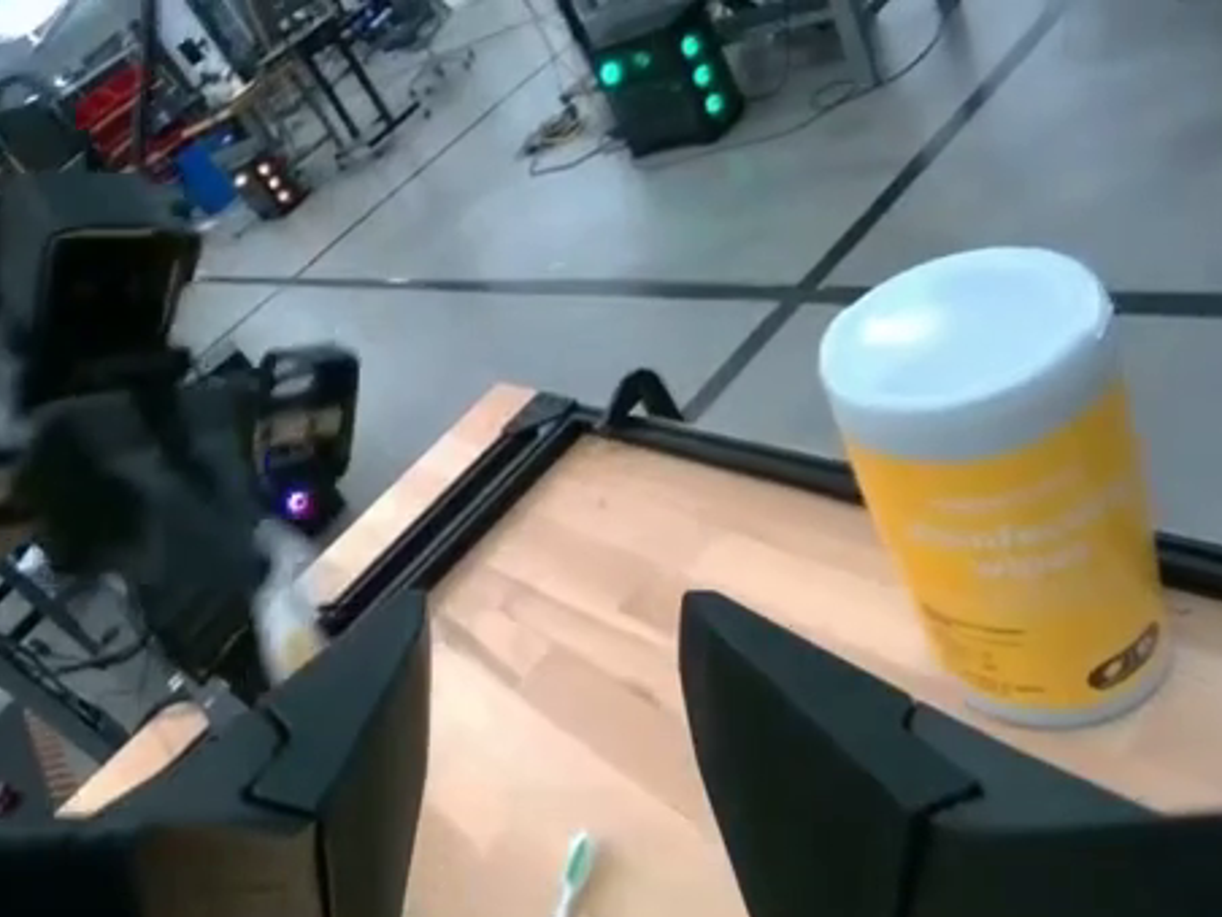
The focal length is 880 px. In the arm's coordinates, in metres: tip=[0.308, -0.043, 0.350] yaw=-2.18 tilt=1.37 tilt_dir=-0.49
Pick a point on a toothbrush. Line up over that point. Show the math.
Toothbrush: at (579, 861)
Spot straight below the gripper: below the image
Error right in the image ≈ -0.161 m
Error up in the image ≈ 0.212 m
Image right, in the arm's axes = (cos(yaw), sin(yaw)) = (cos(-2.18), sin(-2.18)) = (-0.572, -0.820)
Image up, in the arm's axes = (-sin(yaw), cos(yaw)) = (0.820, -0.572)
Move = error right × image right + error up × image up = -0.161 × (-0.572, -0.820) + 0.212 × (0.820, -0.572) = (0.266, 0.011) m
New position = tip + move = (0.308, -0.043) + (0.266, 0.011) = (0.574, -0.032) m
Distance to move = √(0.266² + 0.011²) = 0.266 m
Lined up already (within 0.02 m)? 0.266 ≥ 0.02, so no
